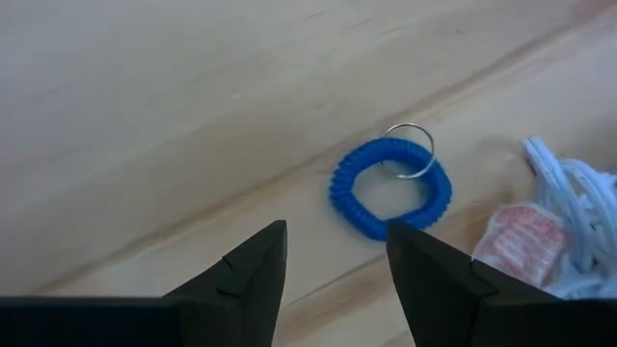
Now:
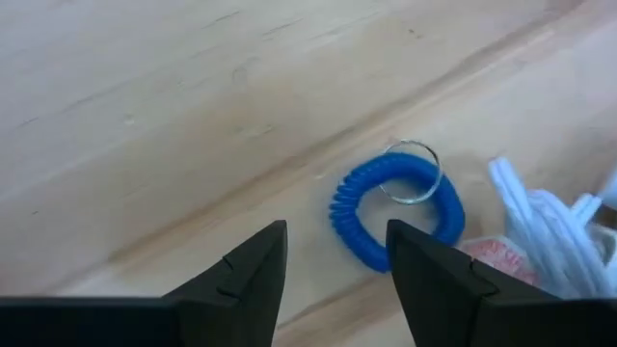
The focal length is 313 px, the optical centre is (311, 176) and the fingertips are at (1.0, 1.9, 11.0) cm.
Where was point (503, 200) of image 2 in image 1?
[540, 170]
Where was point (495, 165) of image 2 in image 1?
[530, 143]
